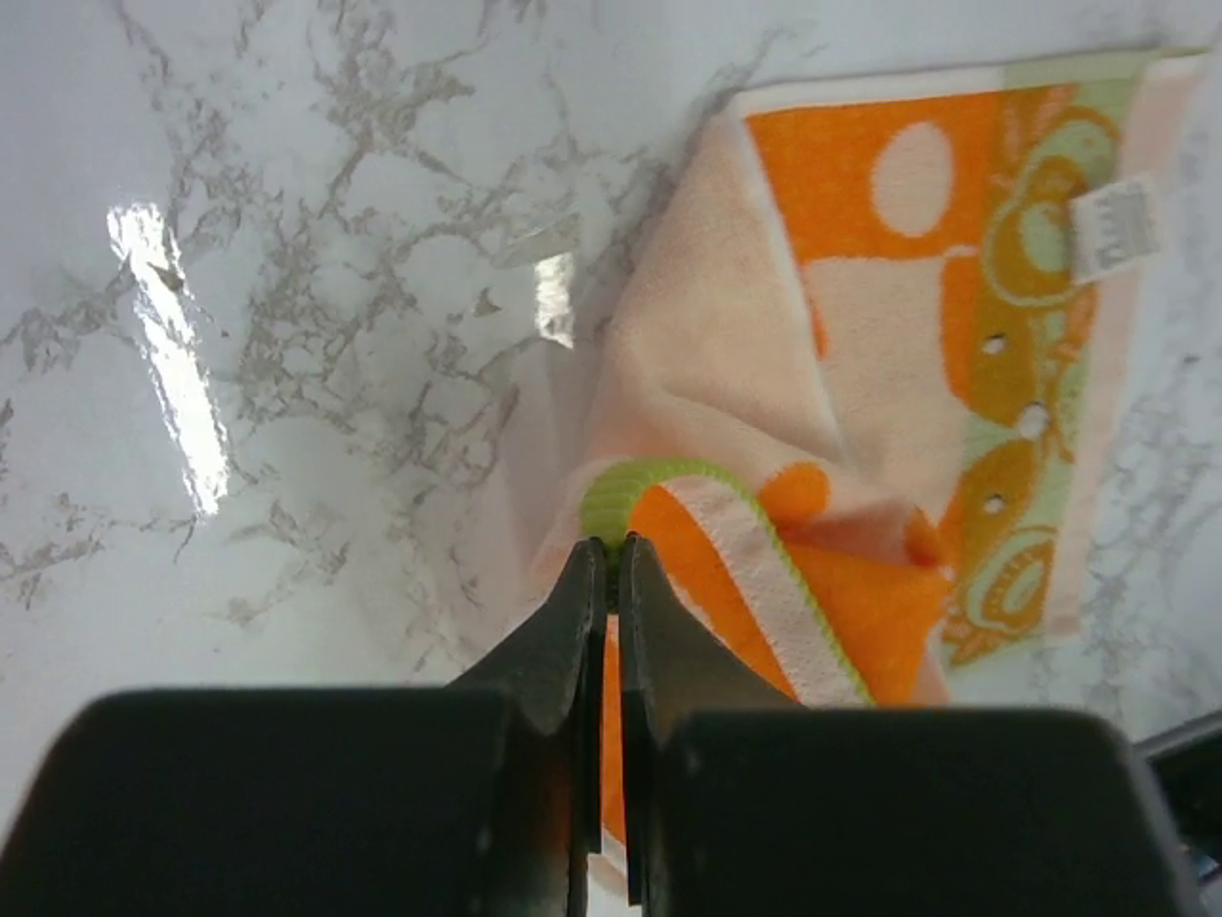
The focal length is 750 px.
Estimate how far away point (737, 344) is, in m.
0.212
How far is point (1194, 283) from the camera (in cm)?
29.5
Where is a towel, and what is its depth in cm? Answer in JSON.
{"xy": [863, 371], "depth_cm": 24.9}
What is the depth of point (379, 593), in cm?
22.0
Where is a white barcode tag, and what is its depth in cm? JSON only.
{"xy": [1117, 234], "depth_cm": 25.3}
